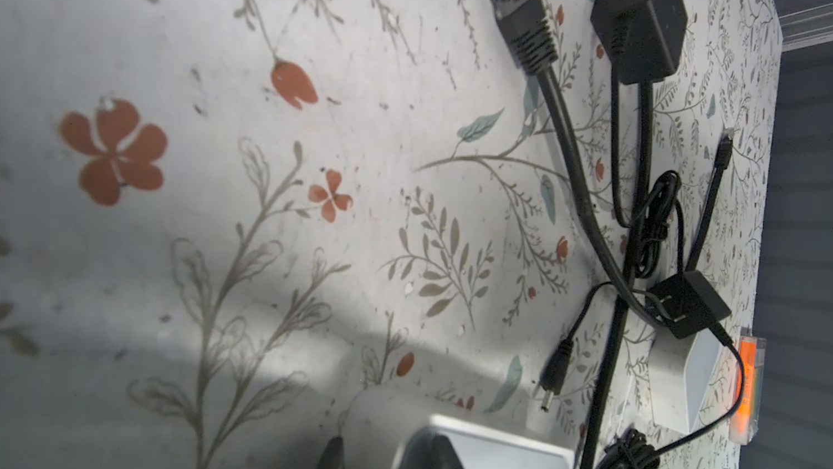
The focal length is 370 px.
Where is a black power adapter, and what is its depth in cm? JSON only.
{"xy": [639, 10], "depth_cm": 16.8}
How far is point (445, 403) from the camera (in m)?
0.132
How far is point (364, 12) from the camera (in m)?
0.100
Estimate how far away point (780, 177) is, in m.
0.603
